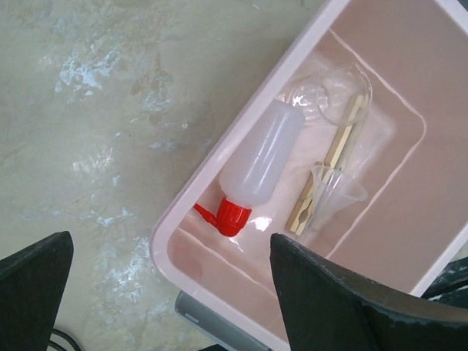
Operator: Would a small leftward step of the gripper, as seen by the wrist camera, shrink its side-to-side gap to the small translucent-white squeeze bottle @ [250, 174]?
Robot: no
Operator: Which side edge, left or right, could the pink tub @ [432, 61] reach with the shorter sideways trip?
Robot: right
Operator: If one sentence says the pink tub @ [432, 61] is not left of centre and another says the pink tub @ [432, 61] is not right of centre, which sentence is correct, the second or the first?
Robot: the first
